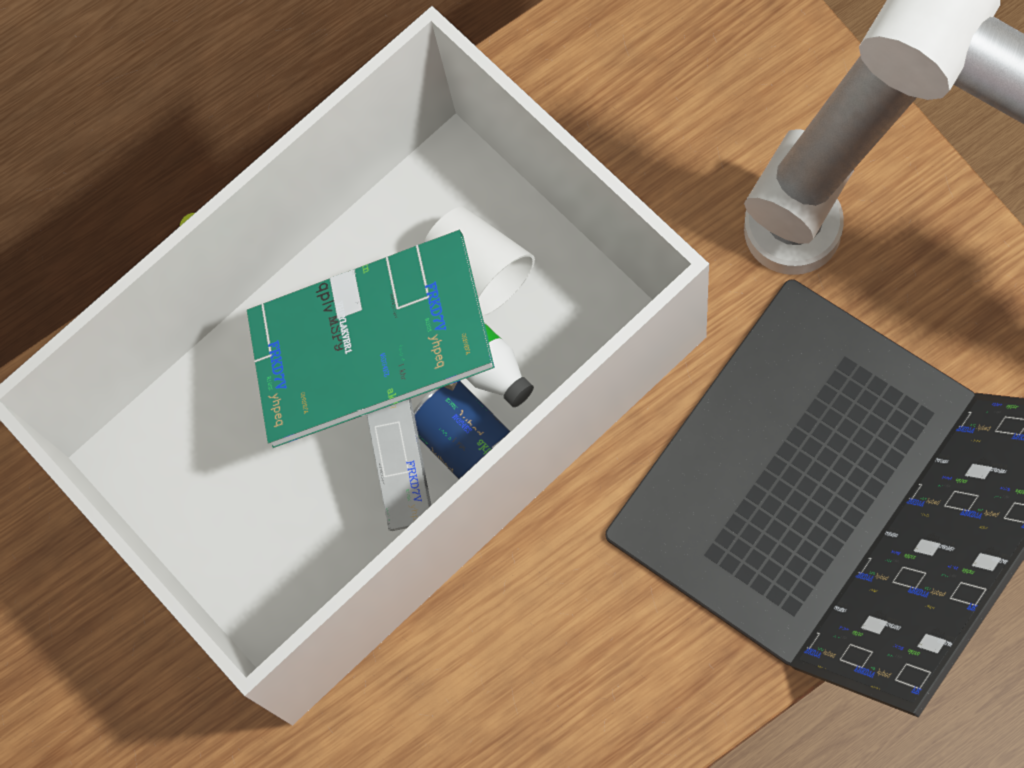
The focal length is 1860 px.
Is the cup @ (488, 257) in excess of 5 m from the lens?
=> No
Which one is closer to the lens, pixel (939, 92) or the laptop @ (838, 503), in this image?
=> pixel (939, 92)
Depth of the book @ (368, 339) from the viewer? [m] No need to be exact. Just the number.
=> 1.9
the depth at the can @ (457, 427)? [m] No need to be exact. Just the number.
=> 1.9
